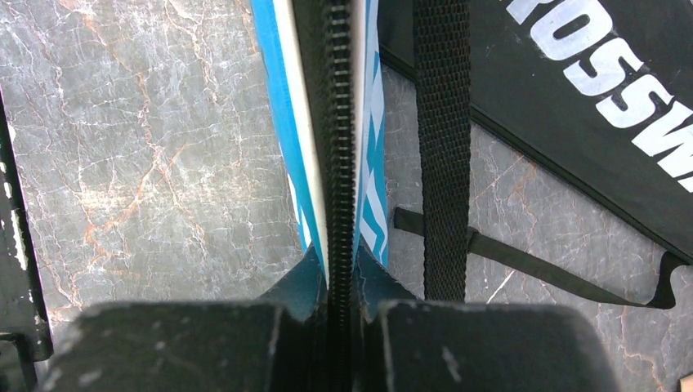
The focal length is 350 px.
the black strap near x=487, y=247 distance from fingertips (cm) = 21.2
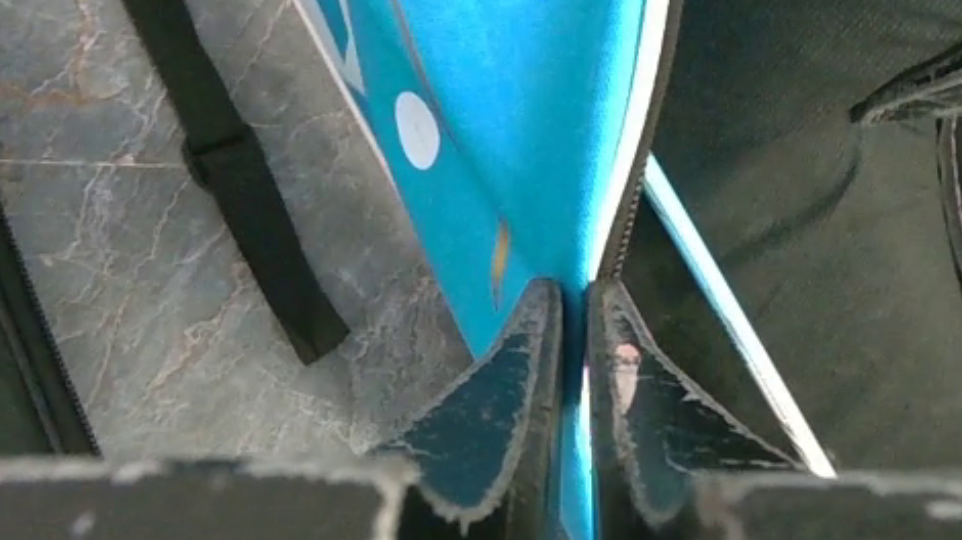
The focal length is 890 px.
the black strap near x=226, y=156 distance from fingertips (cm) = 17.6
